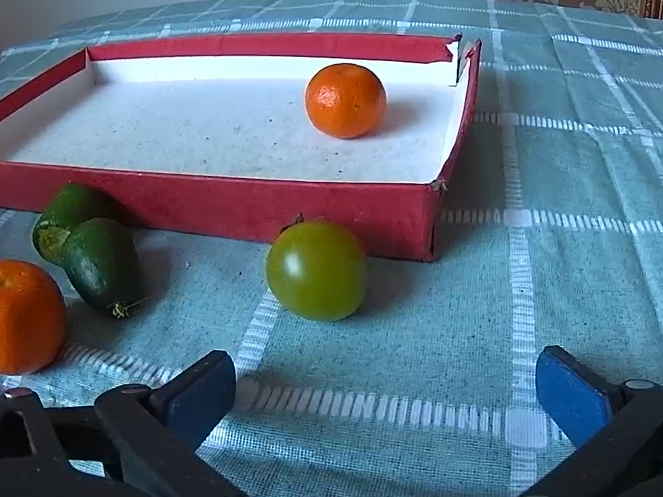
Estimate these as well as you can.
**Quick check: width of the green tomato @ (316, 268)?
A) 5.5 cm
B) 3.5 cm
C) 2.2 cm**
B)

